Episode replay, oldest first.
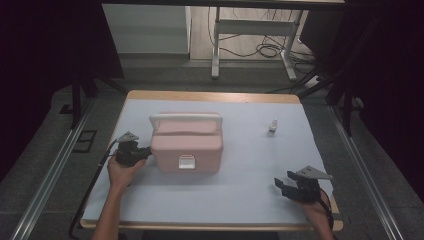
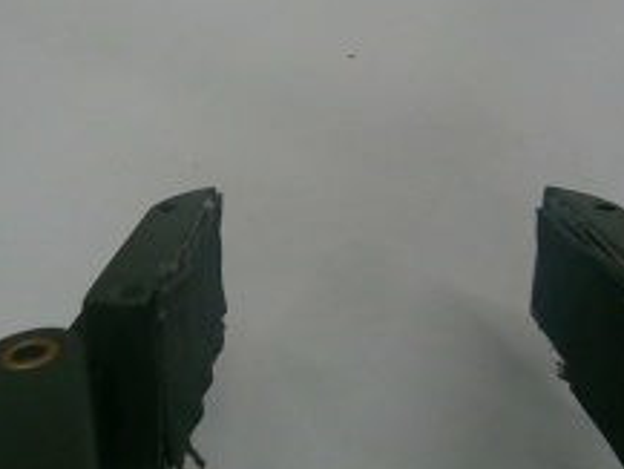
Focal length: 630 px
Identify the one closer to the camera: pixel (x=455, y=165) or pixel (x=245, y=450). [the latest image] Pixel (x=245, y=450).
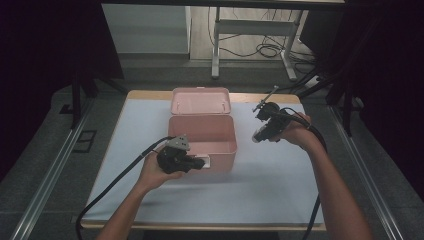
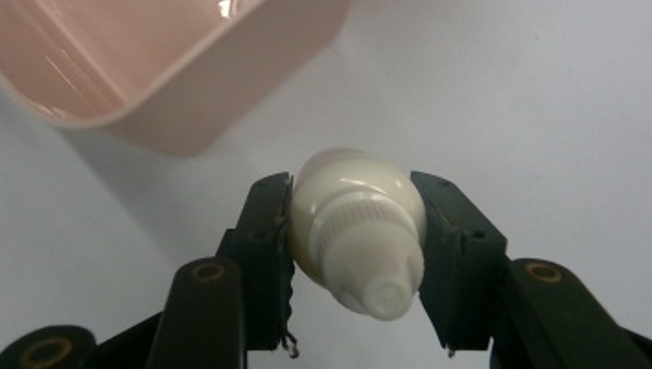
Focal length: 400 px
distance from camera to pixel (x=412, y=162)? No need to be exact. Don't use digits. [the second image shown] Fourteen centimetres.
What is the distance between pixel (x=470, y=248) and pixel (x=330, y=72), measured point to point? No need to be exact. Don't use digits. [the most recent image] Twenty centimetres.
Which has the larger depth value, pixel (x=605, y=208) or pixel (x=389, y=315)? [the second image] Pixel (x=389, y=315).
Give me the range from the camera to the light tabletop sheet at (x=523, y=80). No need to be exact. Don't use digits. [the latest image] Twenty-seven centimetres.
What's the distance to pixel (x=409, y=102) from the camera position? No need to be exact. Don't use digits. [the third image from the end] Fifteen centimetres.
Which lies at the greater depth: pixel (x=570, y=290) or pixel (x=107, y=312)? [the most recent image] Pixel (x=107, y=312).
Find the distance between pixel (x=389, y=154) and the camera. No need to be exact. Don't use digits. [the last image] Twenty-six centimetres.
